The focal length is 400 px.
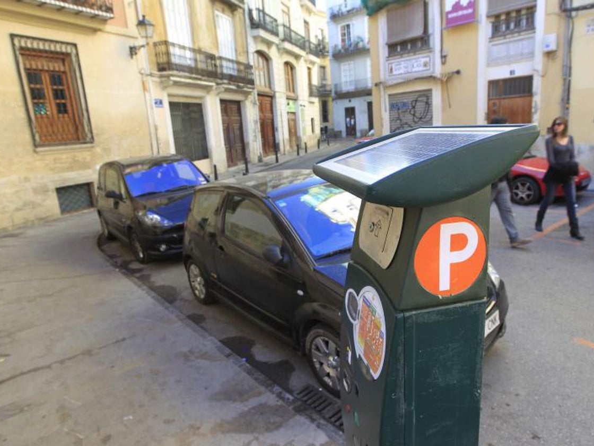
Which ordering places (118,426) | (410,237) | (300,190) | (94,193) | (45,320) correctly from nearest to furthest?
(410,237), (118,426), (300,190), (45,320), (94,193)

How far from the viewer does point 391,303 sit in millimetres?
1385

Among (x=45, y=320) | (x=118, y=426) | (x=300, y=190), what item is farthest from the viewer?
(x=45, y=320)

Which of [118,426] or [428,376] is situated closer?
[428,376]

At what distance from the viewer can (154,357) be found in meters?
3.65

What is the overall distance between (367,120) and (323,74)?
25.6 ft

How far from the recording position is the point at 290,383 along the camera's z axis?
3193 millimetres

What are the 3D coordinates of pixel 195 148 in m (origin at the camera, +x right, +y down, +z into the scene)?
(-4.43, -3.25, 17.68)

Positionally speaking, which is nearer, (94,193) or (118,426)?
(118,426)

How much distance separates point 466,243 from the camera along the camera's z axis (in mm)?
1366

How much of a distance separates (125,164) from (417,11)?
13387 millimetres

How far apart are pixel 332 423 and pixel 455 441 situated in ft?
4.30

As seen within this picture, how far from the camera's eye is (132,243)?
6.71m

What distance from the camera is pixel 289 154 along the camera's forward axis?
26000 mm

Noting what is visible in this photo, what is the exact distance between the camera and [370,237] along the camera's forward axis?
5.12 feet

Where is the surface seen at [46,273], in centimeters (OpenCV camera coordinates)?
(-386, 78, 630)

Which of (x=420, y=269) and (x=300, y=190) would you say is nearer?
(x=420, y=269)

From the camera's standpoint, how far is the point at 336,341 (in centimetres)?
280

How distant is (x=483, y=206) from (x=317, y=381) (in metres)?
2.23

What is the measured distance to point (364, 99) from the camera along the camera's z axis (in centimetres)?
3862

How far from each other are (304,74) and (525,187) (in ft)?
79.6

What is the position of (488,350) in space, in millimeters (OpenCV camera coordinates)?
(1428, 948, 2976)

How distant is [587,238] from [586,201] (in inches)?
116
